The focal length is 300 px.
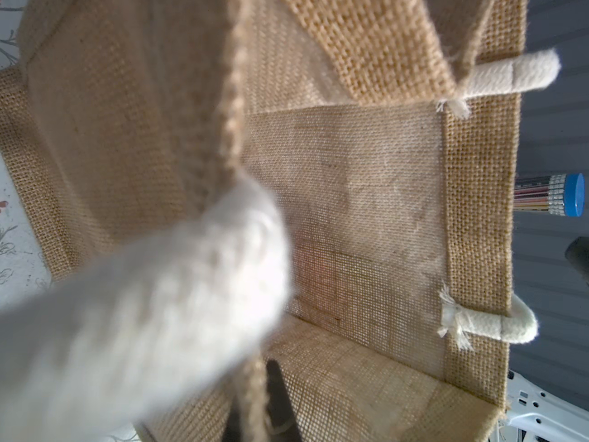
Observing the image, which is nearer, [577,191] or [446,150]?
[446,150]

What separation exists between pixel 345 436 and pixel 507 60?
180 millimetres

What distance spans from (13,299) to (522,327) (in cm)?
32.5

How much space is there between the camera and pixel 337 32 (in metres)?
0.07

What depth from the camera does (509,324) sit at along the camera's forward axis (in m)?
0.18

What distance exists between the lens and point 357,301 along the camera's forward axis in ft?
0.78

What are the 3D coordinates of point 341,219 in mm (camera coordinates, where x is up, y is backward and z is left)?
(2, -222, -32)

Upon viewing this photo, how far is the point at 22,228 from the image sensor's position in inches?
7.86

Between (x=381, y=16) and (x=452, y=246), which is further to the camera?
(x=452, y=246)

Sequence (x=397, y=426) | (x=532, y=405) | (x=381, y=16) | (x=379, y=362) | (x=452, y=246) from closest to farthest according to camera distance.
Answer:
(x=381, y=16) → (x=397, y=426) → (x=452, y=246) → (x=379, y=362) → (x=532, y=405)

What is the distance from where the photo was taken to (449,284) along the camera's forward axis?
0.647 feet

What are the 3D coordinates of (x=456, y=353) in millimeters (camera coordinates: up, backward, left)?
(-75, -204, -97)

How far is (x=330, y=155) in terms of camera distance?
206 mm

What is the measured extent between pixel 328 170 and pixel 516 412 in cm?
47.1

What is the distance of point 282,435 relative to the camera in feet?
0.23

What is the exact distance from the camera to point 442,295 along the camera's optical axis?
20.2 centimetres

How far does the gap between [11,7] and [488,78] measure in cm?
29.5

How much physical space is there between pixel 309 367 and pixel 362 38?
0.19 meters

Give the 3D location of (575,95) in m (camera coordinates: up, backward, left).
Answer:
(0.187, -0.524, -0.434)

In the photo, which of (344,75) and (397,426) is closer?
(344,75)

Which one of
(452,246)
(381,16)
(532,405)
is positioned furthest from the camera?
(532,405)

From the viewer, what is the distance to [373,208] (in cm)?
20.6

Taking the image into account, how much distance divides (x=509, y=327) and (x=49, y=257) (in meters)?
0.29
